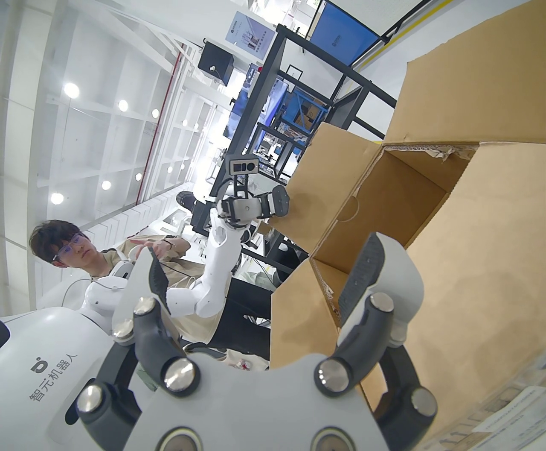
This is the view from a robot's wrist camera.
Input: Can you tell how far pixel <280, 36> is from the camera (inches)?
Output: It's 24.1 inches away.
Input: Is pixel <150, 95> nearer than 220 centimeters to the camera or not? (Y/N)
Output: N
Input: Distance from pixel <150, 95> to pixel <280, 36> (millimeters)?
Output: The distance is about 5360 millimeters.
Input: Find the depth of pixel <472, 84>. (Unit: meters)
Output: 0.177 meters, roughly.
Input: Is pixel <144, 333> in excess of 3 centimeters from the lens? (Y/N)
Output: Y
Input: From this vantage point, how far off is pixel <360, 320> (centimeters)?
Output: The camera is 7.1 centimeters from pixel <360, 320>.
